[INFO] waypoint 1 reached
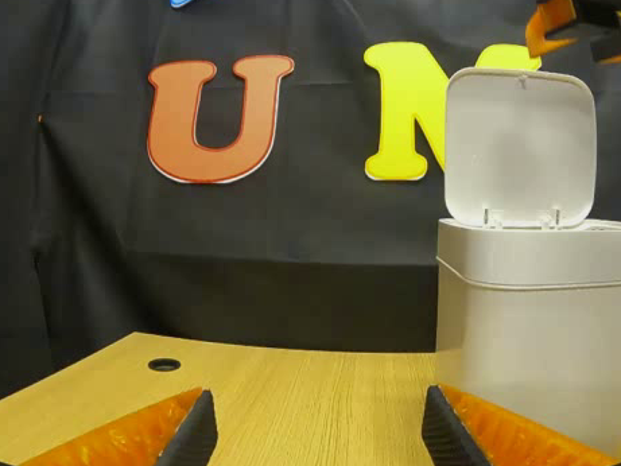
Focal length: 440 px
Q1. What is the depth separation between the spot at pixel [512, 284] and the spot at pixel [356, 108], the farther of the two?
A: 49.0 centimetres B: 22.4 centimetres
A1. A

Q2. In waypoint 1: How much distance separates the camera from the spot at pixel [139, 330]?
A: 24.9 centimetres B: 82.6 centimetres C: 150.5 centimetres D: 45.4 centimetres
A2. B

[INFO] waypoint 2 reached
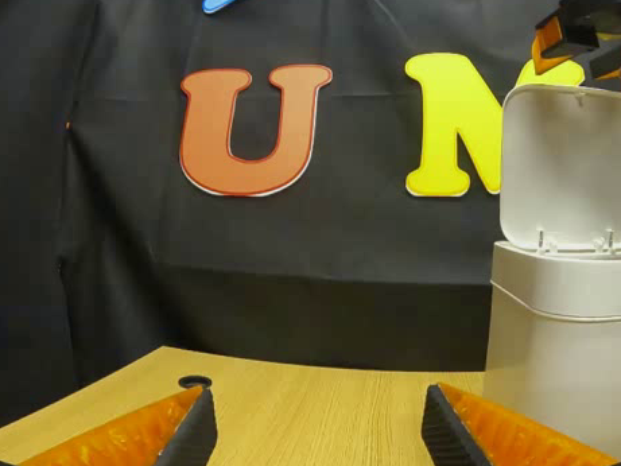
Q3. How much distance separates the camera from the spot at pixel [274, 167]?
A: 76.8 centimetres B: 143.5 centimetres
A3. A

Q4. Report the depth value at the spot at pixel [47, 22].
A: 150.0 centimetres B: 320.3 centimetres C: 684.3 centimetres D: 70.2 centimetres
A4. D

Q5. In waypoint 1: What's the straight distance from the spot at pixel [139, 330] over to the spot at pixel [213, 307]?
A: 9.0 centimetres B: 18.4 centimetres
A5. B

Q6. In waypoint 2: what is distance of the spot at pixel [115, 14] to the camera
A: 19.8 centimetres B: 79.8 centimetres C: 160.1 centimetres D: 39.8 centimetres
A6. B

